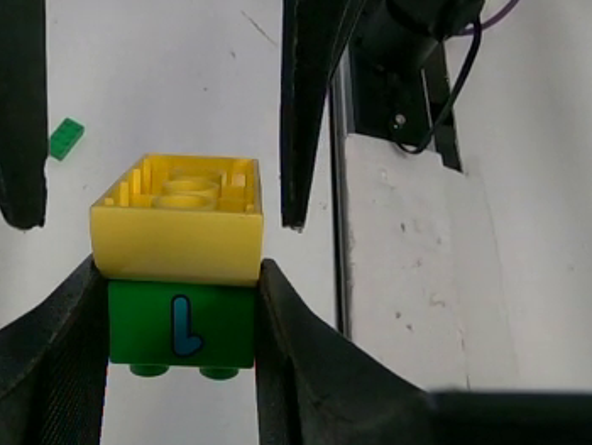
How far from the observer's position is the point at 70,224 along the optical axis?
455 mm

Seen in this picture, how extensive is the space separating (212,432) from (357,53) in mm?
366

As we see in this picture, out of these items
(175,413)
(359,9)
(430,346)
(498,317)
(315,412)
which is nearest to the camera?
(315,412)

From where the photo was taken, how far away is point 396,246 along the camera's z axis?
0.542 m

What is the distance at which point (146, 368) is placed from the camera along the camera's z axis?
0.470 feet

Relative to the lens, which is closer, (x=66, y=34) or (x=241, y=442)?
(x=241, y=442)

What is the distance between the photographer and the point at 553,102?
0.721 metres

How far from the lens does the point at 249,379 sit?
1.473 ft

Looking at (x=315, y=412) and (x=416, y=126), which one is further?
(x=416, y=126)

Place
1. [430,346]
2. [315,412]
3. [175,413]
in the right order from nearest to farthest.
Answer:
1. [315,412]
2. [175,413]
3. [430,346]

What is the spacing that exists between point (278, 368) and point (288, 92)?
0.052 metres

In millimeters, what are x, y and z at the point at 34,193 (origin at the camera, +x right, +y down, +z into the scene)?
(-57, -6, 140)

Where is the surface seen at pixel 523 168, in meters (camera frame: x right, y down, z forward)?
(0.214, -0.052, 0.660)

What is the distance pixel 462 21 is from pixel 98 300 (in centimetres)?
48.6

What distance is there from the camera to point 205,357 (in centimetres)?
14.1

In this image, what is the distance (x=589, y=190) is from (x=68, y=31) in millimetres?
508

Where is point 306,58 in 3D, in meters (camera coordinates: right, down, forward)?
(0.002, -0.029, 0.117)

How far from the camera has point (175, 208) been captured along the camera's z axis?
0.120 m

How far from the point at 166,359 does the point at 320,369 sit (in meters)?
0.062

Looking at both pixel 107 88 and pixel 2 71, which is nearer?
pixel 2 71

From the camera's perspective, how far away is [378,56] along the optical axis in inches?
23.98

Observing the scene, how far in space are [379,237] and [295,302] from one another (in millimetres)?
429

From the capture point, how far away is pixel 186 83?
55.3 cm
